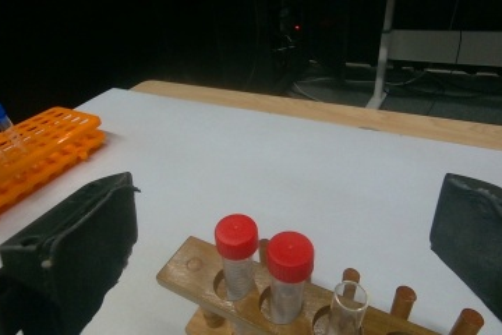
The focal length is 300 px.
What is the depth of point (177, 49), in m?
1.628
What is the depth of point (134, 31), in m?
1.449
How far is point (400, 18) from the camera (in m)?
1.655
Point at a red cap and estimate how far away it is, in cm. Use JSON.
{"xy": [290, 249], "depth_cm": 13.0}
